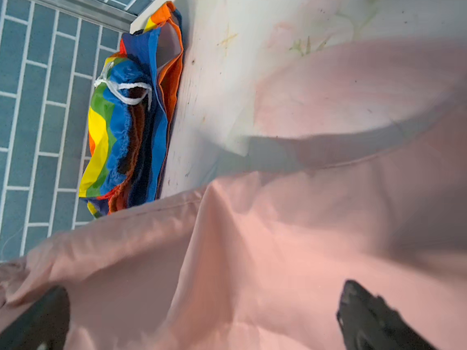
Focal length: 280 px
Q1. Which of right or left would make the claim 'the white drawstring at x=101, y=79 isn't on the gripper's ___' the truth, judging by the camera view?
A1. Right.

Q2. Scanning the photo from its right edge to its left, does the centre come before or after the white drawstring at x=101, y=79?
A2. Before.

